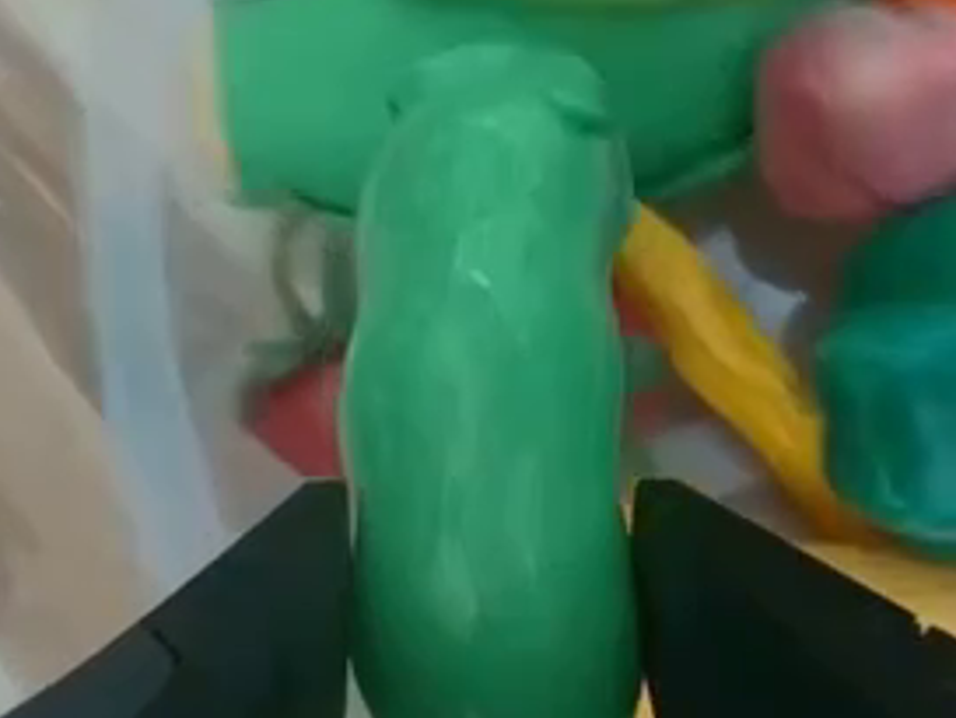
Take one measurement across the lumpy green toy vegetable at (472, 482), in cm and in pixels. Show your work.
Physical span ≈ 2.1 cm
Opposite edges: (355, 489), (614, 474)
Apparent span = √((614 − 355)² + (489 − 474)²) = 259 px
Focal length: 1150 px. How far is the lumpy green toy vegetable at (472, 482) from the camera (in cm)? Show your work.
Distance = focal length × physical span / apparent span = 1150 × 2.1 / 259 = 9.3 cm
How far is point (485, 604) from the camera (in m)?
0.088
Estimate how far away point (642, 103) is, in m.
0.151
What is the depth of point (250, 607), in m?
0.077
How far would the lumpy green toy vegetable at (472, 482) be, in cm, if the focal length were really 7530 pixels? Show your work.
Distance = focal length × physical span / apparent span = 7530 × 2.1 / 259 = 61.1 cm
